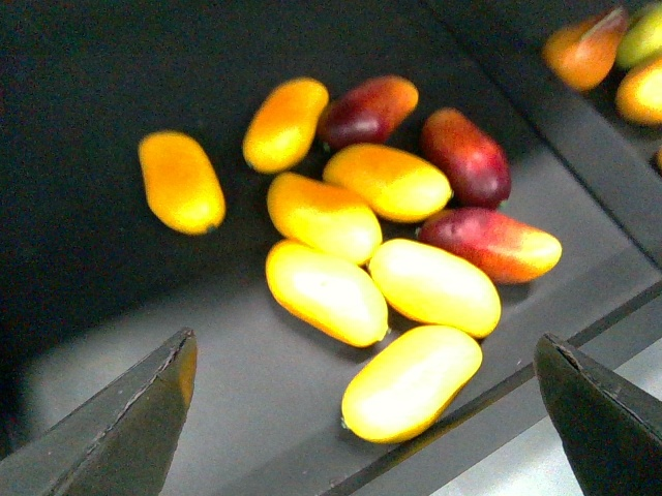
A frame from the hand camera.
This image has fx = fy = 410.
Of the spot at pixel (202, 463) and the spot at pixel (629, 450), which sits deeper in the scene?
the spot at pixel (202, 463)
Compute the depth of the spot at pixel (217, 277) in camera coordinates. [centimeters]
38.3 cm
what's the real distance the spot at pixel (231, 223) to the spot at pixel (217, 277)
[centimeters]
5.7 cm
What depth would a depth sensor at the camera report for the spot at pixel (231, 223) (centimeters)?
40.6 cm
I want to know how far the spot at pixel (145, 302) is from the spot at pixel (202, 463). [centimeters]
14.7 cm
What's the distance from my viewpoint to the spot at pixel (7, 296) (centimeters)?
37.0 cm
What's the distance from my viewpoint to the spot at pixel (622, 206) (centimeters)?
41.2 cm
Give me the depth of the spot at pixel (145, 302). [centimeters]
37.1 cm
